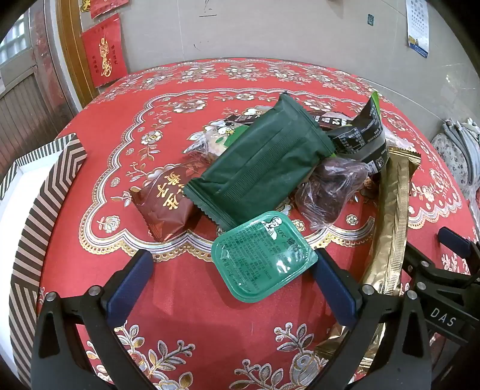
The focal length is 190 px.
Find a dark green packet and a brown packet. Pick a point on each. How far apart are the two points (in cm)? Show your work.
Dark green packet: at (257, 167), depth ≈ 10.7 cm
Brown packet: at (165, 206), depth ≈ 11.1 cm
Gap across the image ≈ 6.2 cm
Depth gap = 11.1 - 10.7 = 0.4 cm
Straight-line distance = sqrt(gap across the image^2 + depth gap^2) = sqrt(6.2^2 + 0.4^2) = 6.2 cm
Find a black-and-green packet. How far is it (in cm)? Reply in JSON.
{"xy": [363, 131], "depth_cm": 9.8}
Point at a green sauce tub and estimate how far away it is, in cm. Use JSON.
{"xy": [260, 257], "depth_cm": 9.6}
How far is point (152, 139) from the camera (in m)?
0.19
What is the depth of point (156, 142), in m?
0.19
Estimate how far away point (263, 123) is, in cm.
10.4
